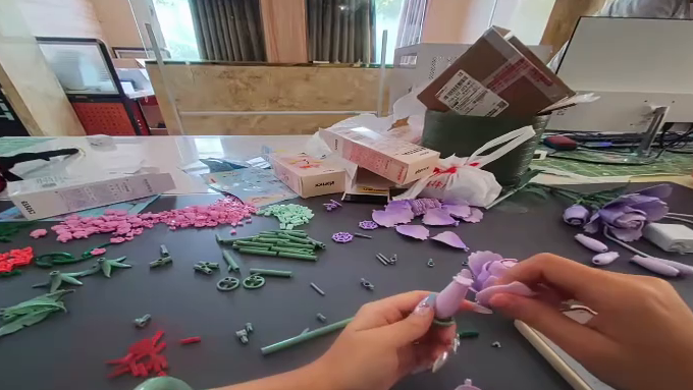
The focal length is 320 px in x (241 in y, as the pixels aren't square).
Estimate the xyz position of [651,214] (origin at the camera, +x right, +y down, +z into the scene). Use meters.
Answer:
(0.441, 0.040, 0.465)

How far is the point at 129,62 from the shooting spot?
4115 millimetres

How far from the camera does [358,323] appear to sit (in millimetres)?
205

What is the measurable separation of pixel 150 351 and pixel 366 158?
468 mm

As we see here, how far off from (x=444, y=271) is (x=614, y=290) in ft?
0.747

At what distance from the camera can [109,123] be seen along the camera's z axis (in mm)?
3561

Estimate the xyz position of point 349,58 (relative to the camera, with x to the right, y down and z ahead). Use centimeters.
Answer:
(2.3, -130.1, 254.4)

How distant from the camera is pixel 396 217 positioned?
49.6 centimetres

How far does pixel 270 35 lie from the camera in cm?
233.8

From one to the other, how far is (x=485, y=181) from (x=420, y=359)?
446 millimetres

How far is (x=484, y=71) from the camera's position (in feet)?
2.059

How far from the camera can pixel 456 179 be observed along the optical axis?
0.579 m

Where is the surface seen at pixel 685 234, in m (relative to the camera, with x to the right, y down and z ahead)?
(0.462, 0.074, 0.434)

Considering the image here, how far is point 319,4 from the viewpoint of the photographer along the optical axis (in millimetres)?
2369

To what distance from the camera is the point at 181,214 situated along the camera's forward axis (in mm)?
505

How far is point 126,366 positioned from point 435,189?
1.691ft
